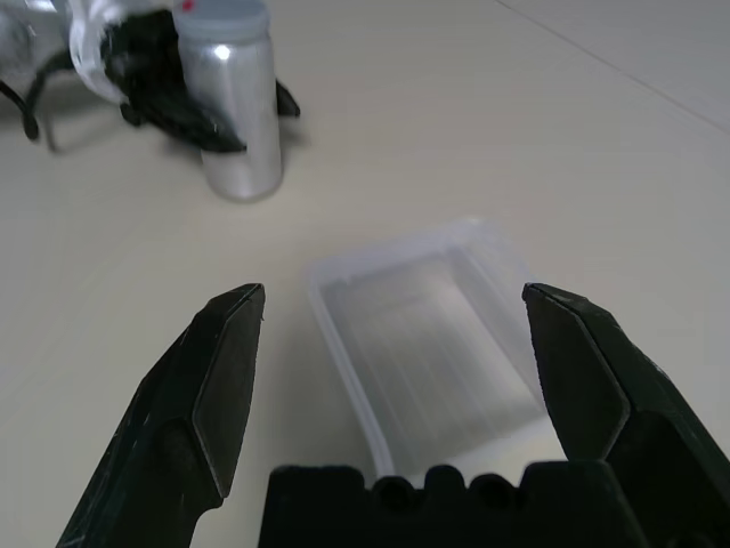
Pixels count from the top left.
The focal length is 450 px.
### From where the camera sits, does the surface at (680, 330) lie nearer than the surface at (434, 180)? (Y/N)
Y

### From this vantage point, how far off is the surface at (33, 484), in mm? Roughly is fine. Digits only.
182

### Identify whichever of the surface at (74, 307) and the surface at (538, 329) lies farther from the camera.
surface at (74, 307)

